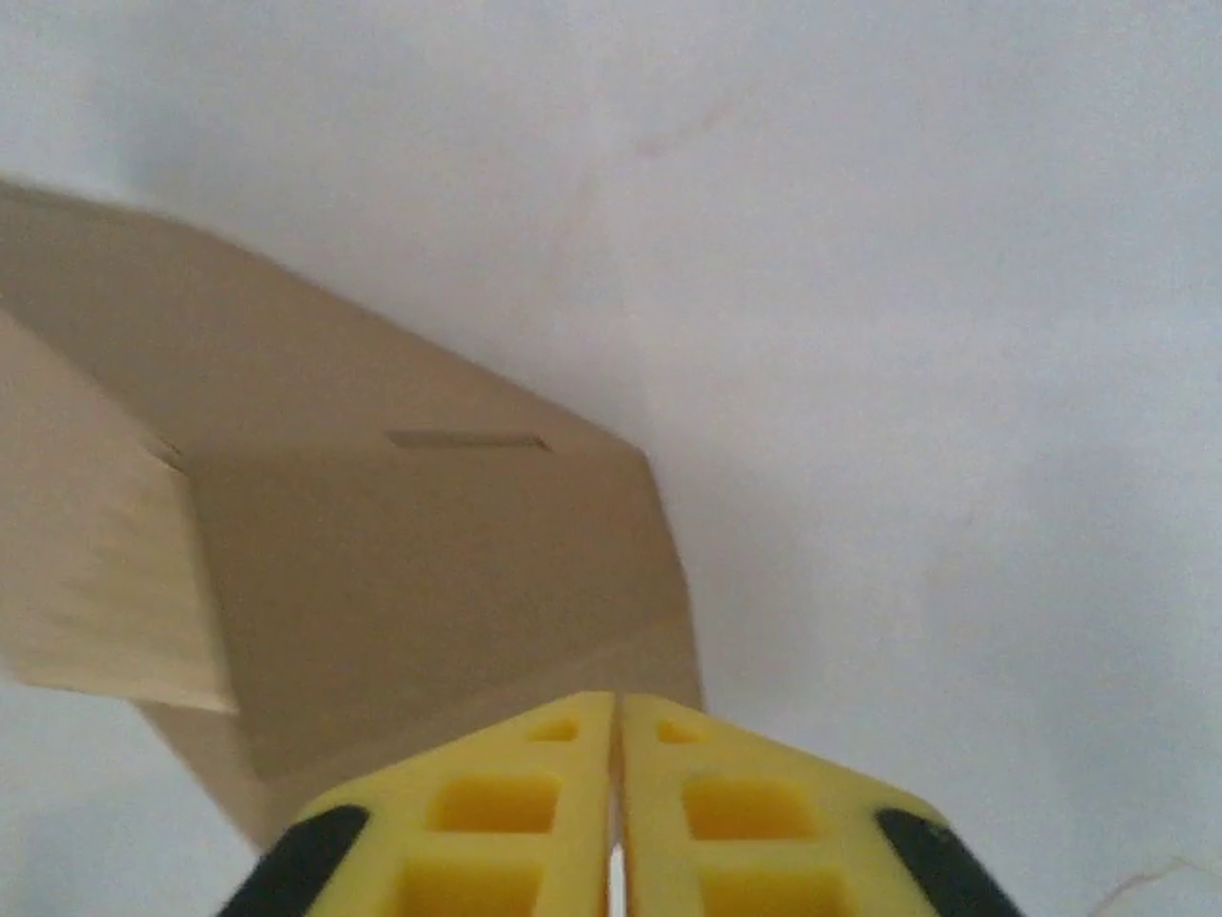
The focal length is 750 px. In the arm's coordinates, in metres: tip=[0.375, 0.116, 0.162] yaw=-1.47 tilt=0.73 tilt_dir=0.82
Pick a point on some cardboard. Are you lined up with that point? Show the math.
Cardboard: pixel (298, 533)
Spot straight below the gripper: (869, 602)
Error right in the picture ~ -0.078 m
Error up in the picture ~ 0.022 m
Picture right, in the arm's axes = (cos(yaw), sin(yaw)) = (cos(-1.47), sin(-1.47)) = (0.101, -0.995)
Picture up, in the arm's axes = (-sin(yaw), cos(yaw)) = (0.995, 0.101)
Move = error right * picture right + error up * picture up = -0.078 * (0.101, -0.995) + 0.022 * (0.995, 0.101) = (0.014, 0.080) m
New position = tip + move = (0.375, 0.116) + (0.014, 0.080) = (0.389, 0.196) m
Distance to move = sqrt(0.014**2 + 0.080**2) = 0.081 m
Lined up (within 0.02 m)? 0.081 >= 0.02, so no
